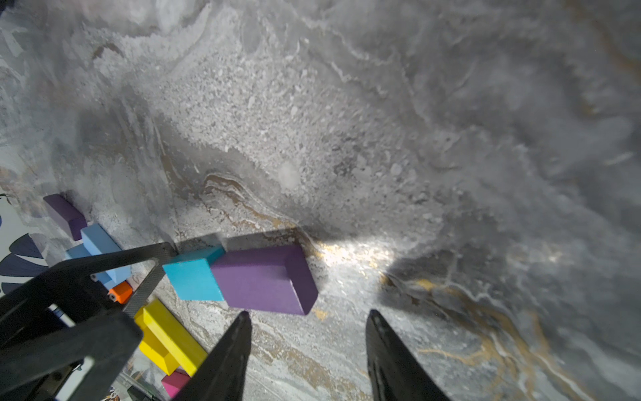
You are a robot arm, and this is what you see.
[request] For a straight-on approach to the small purple block at pixel (263, 279), what lateral and vertical repositioning does the gripper need first? Measure in inches. A rough figure will do. Use signs: + is right and up.
[reply] -1, 0
[request] What's the depth to the small purple block at pixel (263, 279)? Measure in inches. A rough figure will do.
[reply] 4
[request] Side offset from my fingertips to the long yellow block at pixel (174, 337)? Measure in inches. A rough figure will do. Positive means right.
[reply] -5
[request] teleop check: sideways distance from claw to the flat-lying teal block at pixel (188, 270)? Measure in inches. A rough figure will do. Count right as positive.
[reply] -3
[request] how far ahead along the gripper direction is the long yellow block at pixel (174, 337)
Measure in inches. A rough figure will do.
[reply] 3
[request] fingertips to the flat-lying teal block at pixel (188, 270), forward component along the gripper's pointing direction only? Measure in inches. A rough figure will do.
[reply] 2
[request] Given the wrist camera frame, should the end effector be moved up or down to point directly at the long yellow block at pixel (174, 337)?
[reply] down
